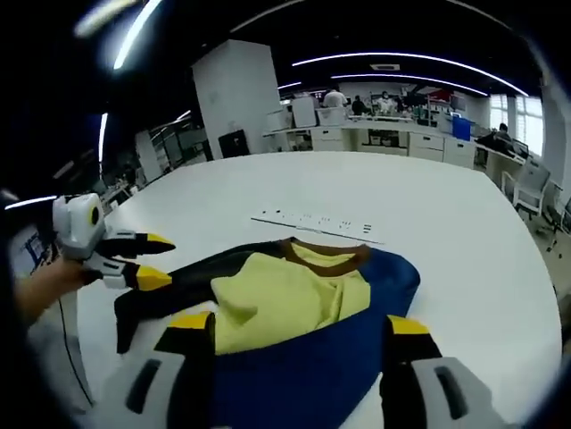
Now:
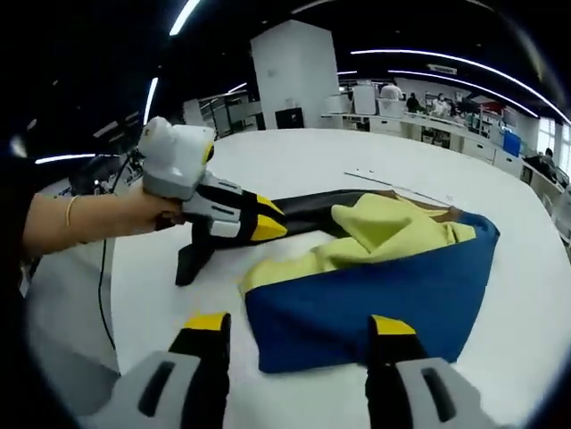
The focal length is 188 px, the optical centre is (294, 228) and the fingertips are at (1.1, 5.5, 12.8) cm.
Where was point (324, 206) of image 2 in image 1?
[208, 276]
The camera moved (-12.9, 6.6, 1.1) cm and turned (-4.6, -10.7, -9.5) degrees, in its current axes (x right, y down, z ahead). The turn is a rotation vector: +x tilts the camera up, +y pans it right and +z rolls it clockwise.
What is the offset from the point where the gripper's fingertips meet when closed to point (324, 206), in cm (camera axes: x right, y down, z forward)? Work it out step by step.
In image 1: (208, 276)
Lens distortion: too large to triangulate
Depth ~ 28.7 cm
Right of the camera ~ 4.5 cm
Down from the camera ~ -3.5 cm
From the fingertips = (right, down, depth) - fingertips = (4.5, -3.5, 28.7) - (1.1, 5.5, 12.8) = (3.4, -9.0, 15.9) cm
Would the fingertips close on that exact spot? no
